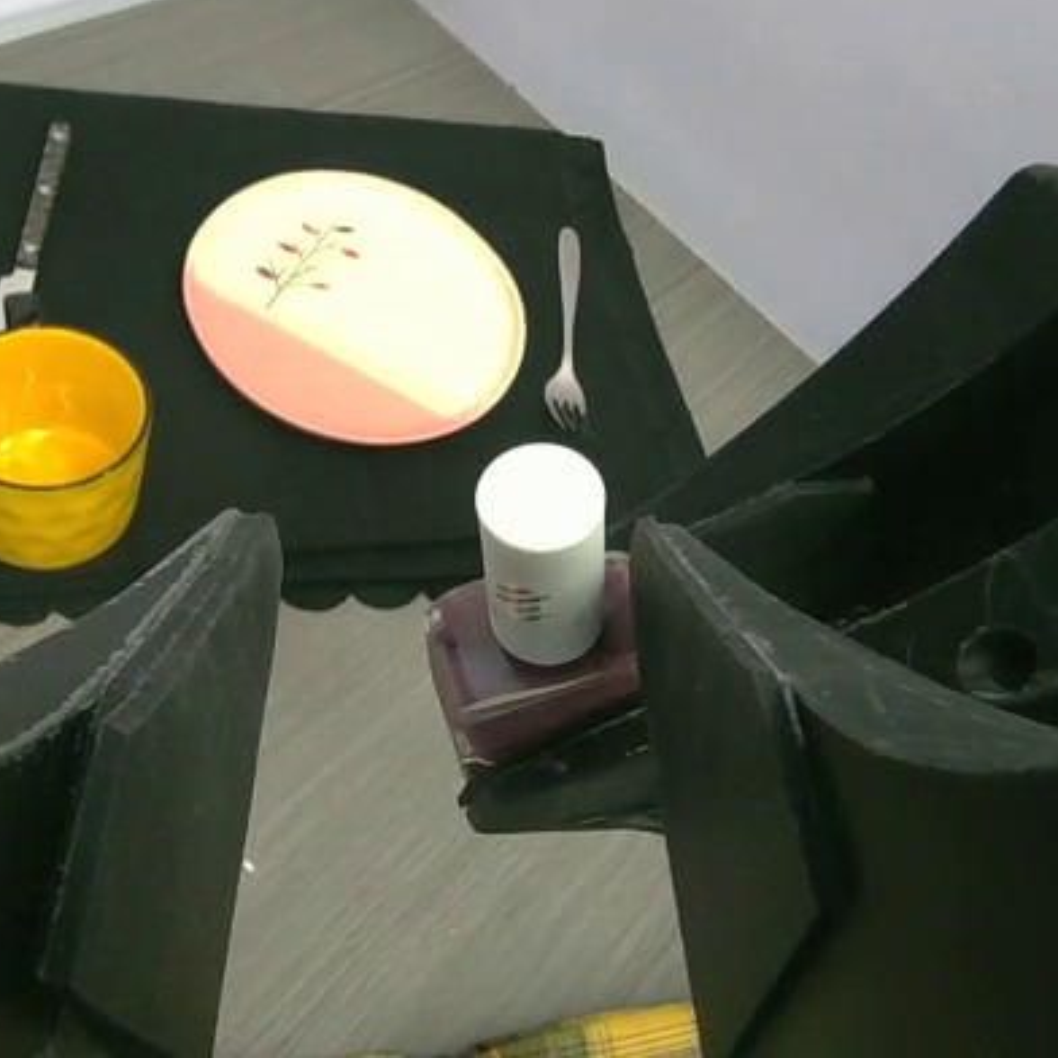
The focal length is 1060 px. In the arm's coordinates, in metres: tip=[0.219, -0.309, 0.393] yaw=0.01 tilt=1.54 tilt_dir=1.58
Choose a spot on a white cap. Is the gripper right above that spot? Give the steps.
White cap: pixel (546, 538)
Spot straight below the gripper: (453, 545)
Gap right in the image ≈ 0.004 m
Gap up in the image ≈ -0.013 m
Image right, in the arm's axes = (cos(yaw), sin(yaw)) = (cos(0.01), sin(0.01)) = (1.000, 0.010)
Image up, in the arm's axes = (-sin(yaw), cos(yaw)) = (-0.010, 1.000)
Move = gap right * image right + gap up * image up = 0.004 * (1.000, 0.010) + (-0.013) * (-0.010, 1.000) = (0.004, -0.013) m
Goal = tip + move = (0.219, -0.309) + (0.004, -0.013) = (0.223, -0.322) m
Length of the move = sqrt(0.004^2 + (-0.013)^2) = 0.014 m
Lined up (within 0.02 m)? 0.014 < 0.02, so yes
